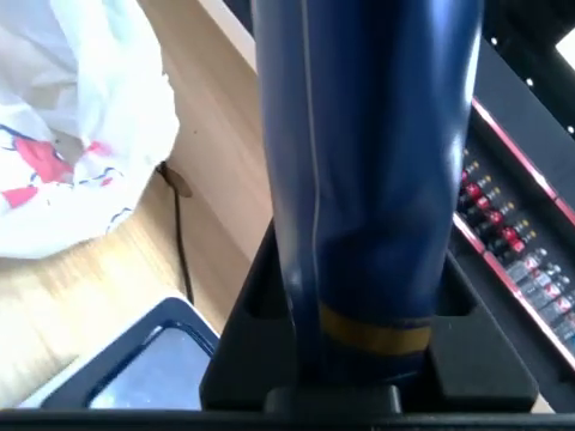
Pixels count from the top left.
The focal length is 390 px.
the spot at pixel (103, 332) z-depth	241mm.
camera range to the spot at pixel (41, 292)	227mm.
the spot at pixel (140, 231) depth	347mm.
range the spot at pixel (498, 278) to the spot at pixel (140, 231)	1809mm.
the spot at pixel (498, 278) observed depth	1747mm.
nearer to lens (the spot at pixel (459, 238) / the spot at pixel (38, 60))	The spot at pixel (38, 60).
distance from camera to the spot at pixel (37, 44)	348mm.
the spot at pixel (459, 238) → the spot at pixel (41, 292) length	1864mm.
